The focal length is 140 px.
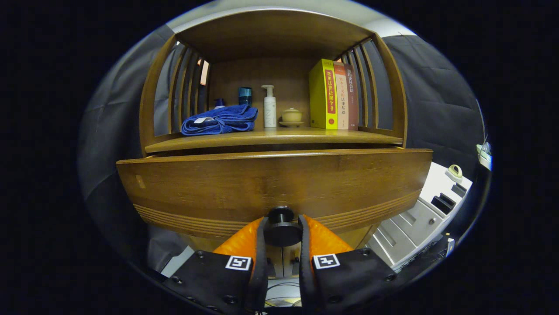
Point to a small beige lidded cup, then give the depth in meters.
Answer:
(291,116), 0.473 meters

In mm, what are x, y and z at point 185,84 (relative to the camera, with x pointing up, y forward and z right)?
(283, 301, -305)

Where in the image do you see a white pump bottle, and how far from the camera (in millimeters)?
[270,107], 493 millimeters

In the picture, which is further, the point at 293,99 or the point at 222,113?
the point at 293,99

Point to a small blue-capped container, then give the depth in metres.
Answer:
[219,103], 0.473 metres

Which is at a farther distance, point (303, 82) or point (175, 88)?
point (303, 82)

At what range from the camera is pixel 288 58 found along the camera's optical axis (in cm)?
47.1

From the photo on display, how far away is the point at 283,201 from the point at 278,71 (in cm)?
60.2

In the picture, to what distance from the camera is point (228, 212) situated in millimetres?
153

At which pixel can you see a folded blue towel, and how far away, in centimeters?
[220,120], 29.0 centimeters

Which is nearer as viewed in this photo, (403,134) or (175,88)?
(403,134)

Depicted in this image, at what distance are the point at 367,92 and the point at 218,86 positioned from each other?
57.9 cm

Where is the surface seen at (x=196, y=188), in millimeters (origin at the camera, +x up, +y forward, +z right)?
(-33, 141, -99)

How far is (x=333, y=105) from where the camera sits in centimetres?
39.1

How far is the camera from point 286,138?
0.711 ft

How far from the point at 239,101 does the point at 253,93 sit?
7.9cm

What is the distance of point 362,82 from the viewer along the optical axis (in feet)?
1.101

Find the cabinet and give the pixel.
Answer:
[174,83]

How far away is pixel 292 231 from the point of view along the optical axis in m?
0.120

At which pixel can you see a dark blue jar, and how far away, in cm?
(245, 96), 46.6 cm

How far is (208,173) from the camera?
13.6 centimetres

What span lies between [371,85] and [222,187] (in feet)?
1.512

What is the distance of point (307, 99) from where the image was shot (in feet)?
1.778
